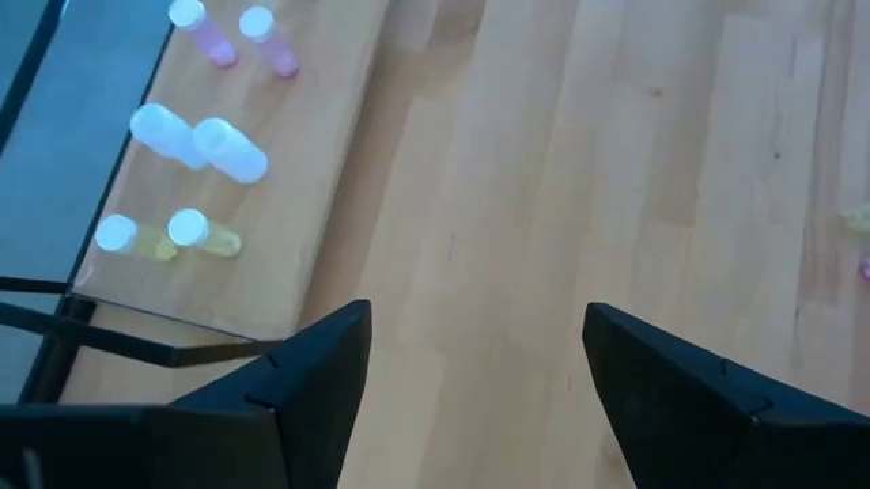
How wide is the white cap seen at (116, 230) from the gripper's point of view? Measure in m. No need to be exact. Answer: 0.03 metres
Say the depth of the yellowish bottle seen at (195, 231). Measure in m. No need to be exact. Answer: 0.31 metres
